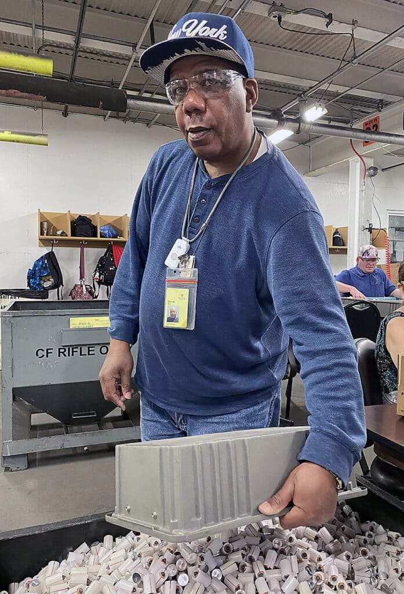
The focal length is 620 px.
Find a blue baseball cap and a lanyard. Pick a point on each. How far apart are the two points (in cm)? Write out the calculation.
Blue baseball cap: pixel (199, 43), depth ≈ 120.7 cm
Lanyard: pixel (217, 203), depth ≈ 129.9 cm
Difference across the image ≈ 30.1 cm
Depth difference = 129.9 - 120.7 = 9.2 cm
Distance = sqrt(difference across the image^2 + depth difference^2) = sqrt(30.1^2 + 9.2^2) = 31.5 cm
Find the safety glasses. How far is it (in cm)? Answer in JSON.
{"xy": [202, 84], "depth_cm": 123.7}
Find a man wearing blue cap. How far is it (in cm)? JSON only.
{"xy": [231, 276], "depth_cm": 126.7}
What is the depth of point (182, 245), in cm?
131.7
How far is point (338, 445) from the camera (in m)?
1.043
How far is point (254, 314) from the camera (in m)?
1.287
